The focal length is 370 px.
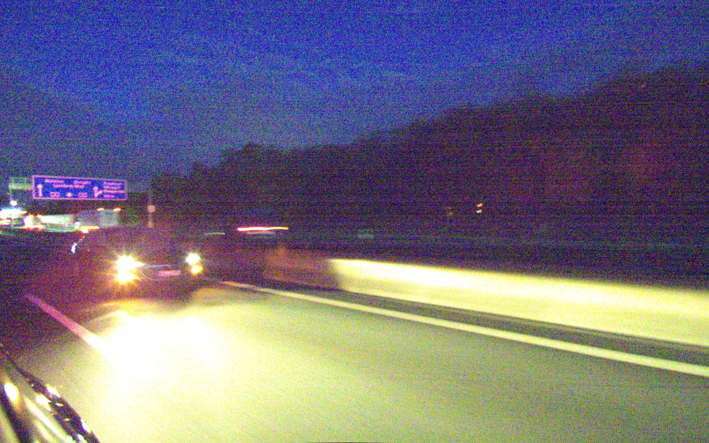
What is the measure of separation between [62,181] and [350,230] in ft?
175

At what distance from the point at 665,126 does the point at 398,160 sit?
22.2 meters

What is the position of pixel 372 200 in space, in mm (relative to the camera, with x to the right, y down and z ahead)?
(2393, -1994, 37918)

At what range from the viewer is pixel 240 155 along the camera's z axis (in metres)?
75.2

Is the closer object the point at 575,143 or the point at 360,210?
the point at 575,143

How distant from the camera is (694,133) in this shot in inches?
891

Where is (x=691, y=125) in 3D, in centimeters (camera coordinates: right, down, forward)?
(2125, -570, 2288)

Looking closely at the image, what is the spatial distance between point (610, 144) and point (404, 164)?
21358 mm

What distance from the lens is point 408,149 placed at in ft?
129

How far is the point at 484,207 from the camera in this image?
30075mm

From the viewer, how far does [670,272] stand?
4.83m

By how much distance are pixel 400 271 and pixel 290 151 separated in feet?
165

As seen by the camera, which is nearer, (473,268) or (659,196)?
(473,268)

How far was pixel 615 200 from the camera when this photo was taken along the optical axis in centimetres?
2497

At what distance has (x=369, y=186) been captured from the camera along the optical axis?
3787 centimetres

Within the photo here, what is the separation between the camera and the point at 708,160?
20839 millimetres

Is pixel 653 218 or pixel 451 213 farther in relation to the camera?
pixel 451 213

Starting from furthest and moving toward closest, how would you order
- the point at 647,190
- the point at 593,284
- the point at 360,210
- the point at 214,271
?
the point at 360,210 → the point at 647,190 → the point at 214,271 → the point at 593,284

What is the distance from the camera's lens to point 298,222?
2421 centimetres

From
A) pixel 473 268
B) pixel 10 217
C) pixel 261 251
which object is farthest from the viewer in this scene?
pixel 10 217

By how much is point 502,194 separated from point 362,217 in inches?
597

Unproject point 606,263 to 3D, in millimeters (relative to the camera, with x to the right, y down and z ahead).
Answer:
(3834, 625, 5493)

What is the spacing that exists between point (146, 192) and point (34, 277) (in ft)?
220
